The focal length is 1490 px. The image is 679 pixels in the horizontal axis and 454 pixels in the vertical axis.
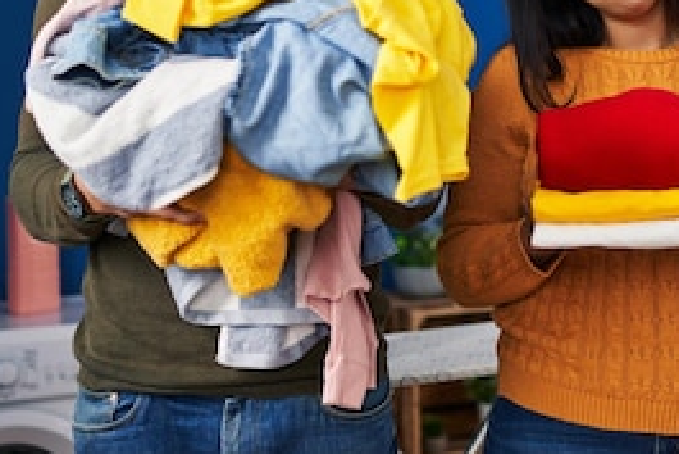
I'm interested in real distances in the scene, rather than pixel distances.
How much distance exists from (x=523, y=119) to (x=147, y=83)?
524mm

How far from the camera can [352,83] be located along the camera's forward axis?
4.35 feet

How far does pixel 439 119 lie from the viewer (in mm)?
1364

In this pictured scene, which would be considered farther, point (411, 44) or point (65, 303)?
point (65, 303)

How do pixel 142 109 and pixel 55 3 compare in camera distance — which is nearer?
pixel 142 109

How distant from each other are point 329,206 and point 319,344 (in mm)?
176

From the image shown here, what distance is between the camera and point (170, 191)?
1.34 metres

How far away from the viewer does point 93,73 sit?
1396 millimetres

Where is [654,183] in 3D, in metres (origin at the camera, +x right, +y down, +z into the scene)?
(0.33, -0.05, 1.55)

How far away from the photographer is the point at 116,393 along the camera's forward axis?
1.52 meters

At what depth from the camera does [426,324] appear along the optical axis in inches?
147

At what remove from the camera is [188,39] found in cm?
142

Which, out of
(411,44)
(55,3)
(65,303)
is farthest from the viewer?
(65,303)

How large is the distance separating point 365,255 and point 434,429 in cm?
229

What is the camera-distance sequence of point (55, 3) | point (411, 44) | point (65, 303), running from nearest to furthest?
point (411, 44)
point (55, 3)
point (65, 303)

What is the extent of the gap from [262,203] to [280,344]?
155 mm

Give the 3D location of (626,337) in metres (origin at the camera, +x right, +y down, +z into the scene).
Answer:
(0.32, 0.12, 1.64)

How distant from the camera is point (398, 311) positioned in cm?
369

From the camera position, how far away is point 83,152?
135 centimetres

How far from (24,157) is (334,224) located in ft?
1.22

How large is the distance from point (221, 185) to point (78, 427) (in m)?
0.34

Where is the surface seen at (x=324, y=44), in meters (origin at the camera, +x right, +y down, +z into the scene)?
(-0.01, -0.16, 1.33)

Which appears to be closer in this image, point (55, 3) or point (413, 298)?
point (55, 3)
